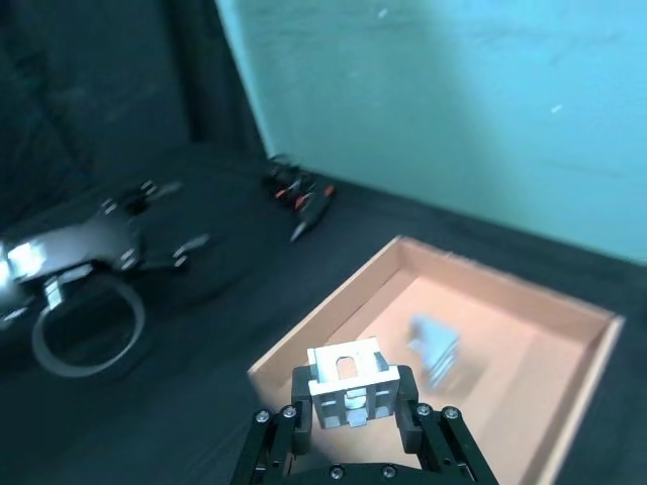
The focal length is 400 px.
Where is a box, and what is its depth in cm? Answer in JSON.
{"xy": [536, 346], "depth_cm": 33.1}
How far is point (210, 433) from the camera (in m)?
0.31
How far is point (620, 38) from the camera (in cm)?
50.9
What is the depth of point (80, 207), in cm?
67.4
